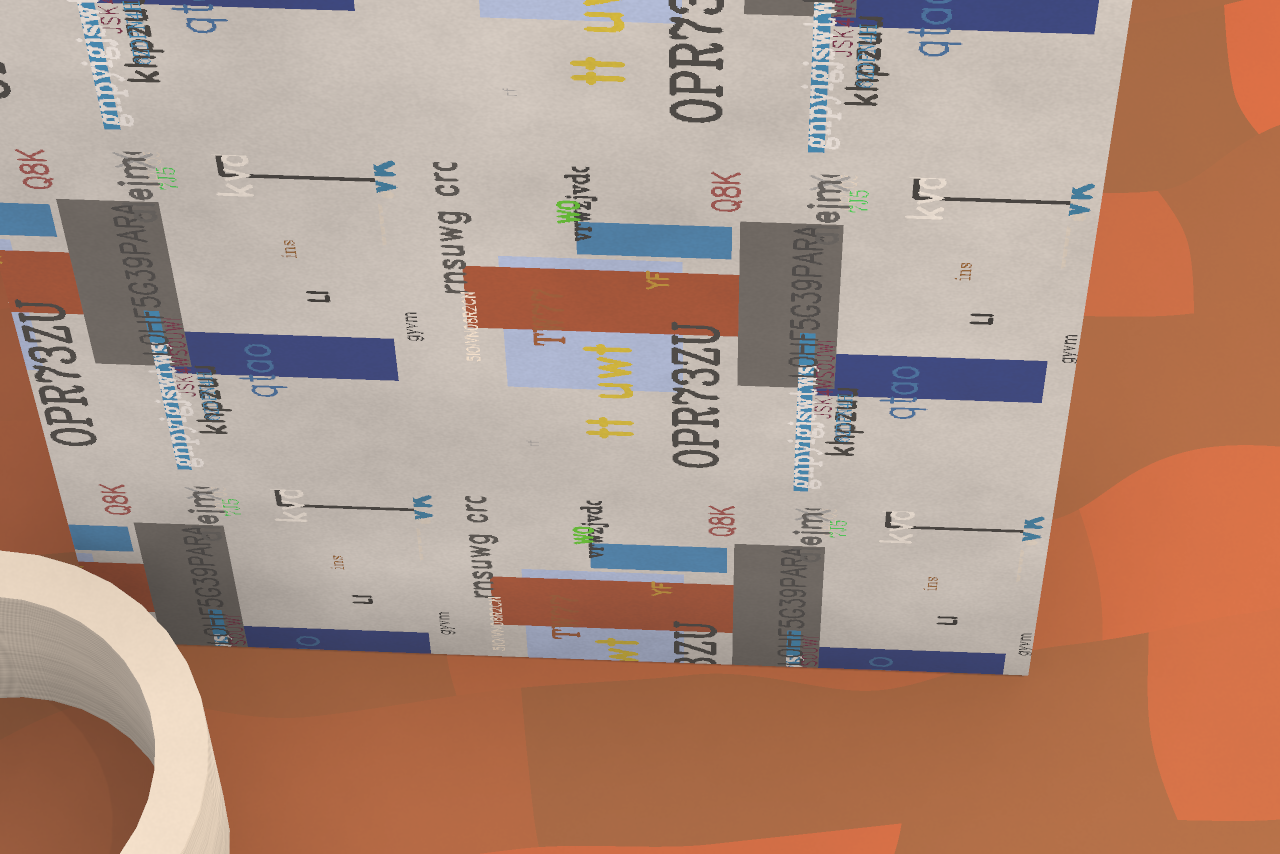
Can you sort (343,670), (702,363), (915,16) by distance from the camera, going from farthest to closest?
(343,670), (702,363), (915,16)

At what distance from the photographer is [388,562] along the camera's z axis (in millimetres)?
901

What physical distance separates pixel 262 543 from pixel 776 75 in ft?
0.681

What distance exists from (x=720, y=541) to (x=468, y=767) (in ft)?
0.272

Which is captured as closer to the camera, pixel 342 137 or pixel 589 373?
pixel 342 137

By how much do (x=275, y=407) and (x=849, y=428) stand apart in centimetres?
11.3

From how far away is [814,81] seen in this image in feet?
2.421

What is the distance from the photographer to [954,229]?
77.7 centimetres

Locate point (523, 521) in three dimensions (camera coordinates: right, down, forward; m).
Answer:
(-0.024, 0.019, 0.882)

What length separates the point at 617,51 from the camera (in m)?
0.733

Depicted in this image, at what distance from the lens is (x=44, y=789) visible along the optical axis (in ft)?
3.030

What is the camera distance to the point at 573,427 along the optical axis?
2.780 ft

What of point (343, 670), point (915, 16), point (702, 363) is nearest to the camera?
point (915, 16)

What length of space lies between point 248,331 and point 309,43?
10.0 centimetres

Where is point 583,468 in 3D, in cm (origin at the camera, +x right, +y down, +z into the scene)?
(-1.1, 0.8, 86.2)

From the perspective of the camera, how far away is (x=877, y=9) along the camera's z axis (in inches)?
28.28

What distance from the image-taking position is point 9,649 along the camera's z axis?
0.914m

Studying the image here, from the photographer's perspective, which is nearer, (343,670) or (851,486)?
(851,486)

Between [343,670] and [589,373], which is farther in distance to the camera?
[343,670]

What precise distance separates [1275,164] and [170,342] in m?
0.298

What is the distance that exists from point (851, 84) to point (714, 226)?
0.053m

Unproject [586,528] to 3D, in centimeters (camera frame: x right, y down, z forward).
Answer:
(-1.1, 2.1, 88.4)

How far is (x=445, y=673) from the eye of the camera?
0.936 meters
